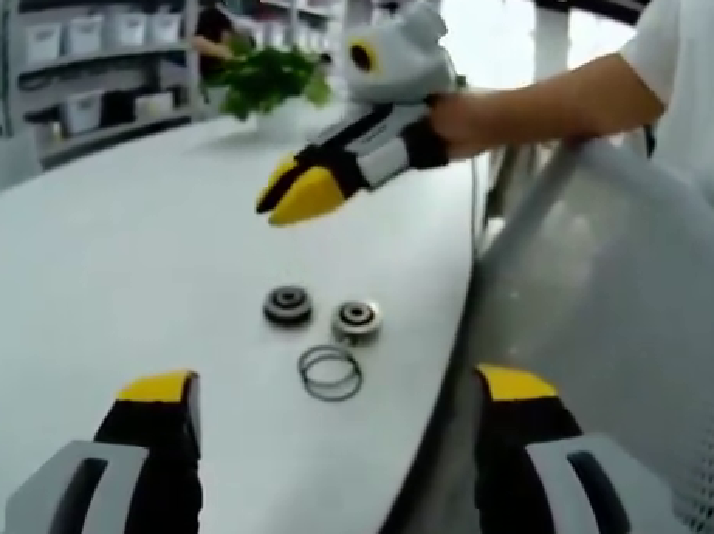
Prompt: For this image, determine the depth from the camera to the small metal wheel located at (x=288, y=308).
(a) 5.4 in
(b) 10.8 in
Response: b

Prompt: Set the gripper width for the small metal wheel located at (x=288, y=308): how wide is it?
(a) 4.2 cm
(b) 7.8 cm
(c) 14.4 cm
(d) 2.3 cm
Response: a

